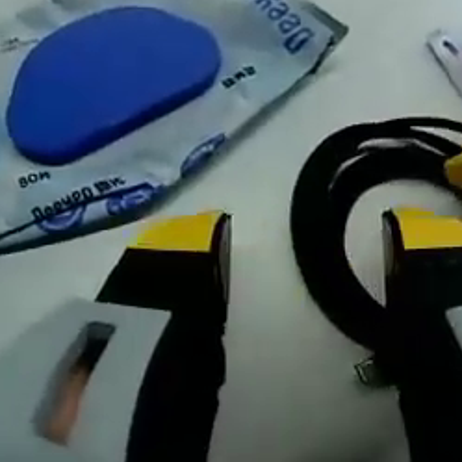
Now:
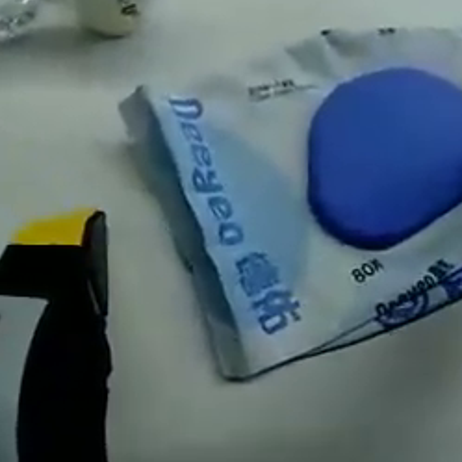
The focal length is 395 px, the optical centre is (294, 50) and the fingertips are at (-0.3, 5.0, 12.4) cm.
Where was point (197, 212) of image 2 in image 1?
out of view
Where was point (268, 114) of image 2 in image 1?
out of view
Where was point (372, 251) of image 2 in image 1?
[47, 166]
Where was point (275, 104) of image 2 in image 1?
[0, 58]
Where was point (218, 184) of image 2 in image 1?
out of view
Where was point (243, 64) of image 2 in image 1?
out of view
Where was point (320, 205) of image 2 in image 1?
[11, 129]
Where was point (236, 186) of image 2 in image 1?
out of view
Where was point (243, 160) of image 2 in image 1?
out of view
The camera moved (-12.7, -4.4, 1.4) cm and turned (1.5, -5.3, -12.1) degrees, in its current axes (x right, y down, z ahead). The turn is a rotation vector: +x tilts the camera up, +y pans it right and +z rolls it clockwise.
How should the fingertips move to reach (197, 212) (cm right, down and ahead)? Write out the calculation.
Match in image 1: out of view, so can't triangulate
Depth ~ 11.3 cm
Right of the camera ~ -3.0 cm
Down from the camera ~ 5.0 cm
Offset = (right, down, depth) - fingertips = (-3.0, 5.0, 11.3) - (-0.3, 5.0, 12.4) = (-2.7, 0.0, -1.1) cm
Is that point where the fingertips would close? maybe
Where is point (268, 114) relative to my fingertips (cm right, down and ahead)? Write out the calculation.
Match in image 1: out of view, so can't triangulate
Depth ~ 16.0 cm
Right of the camera = (x - centre x) * depth / focal length = (268 - 294) * 16.0 / 395 = -1.1 cm
Down from the camera = (y - centre y) * depth / focal length = (114 - 50) * 16.0 / 395 = 2.6 cm
Offset = (right, down, depth) - fingertips = (-1.1, 2.6, 16.0) - (-0.3, 5.0, 12.4) = (-0.8, -2.4, 3.6) cm
Is that point where the fingertips would close? no
